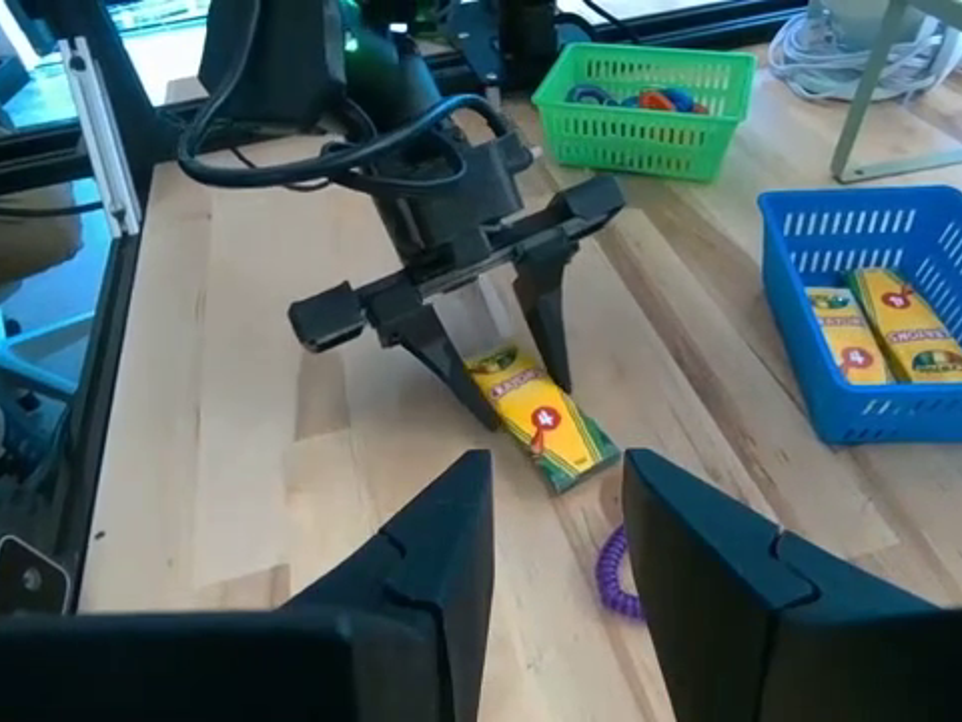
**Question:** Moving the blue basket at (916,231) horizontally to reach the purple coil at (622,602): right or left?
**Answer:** left

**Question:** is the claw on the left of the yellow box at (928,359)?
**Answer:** yes

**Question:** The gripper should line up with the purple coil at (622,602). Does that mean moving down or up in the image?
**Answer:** down

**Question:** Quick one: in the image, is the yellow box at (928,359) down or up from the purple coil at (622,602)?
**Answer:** up

